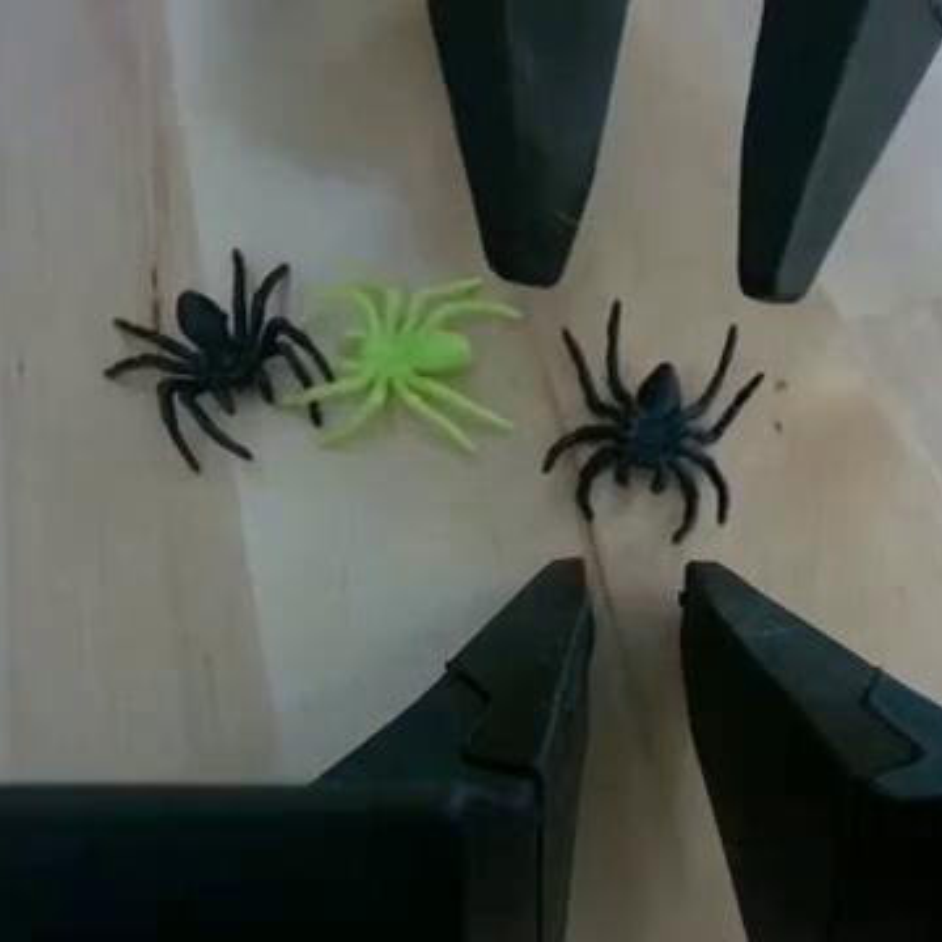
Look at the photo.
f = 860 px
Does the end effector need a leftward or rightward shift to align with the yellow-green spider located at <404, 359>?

For the yellow-green spider located at <404, 359>, it's left.

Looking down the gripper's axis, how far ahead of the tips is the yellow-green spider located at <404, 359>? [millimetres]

22mm along the approach axis.

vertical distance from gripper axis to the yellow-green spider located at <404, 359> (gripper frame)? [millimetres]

Target offset 28mm up.

